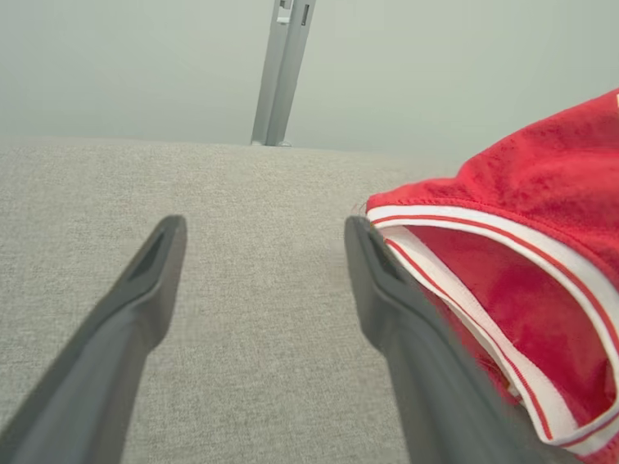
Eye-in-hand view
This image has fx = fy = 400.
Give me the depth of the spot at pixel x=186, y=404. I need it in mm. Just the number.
191
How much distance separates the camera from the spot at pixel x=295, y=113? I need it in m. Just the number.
0.802
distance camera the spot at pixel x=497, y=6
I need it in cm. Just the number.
82.2
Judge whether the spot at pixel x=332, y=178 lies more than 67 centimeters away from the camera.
No
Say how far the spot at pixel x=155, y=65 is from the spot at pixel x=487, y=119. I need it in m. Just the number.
0.772
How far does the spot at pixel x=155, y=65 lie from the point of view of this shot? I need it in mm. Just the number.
634
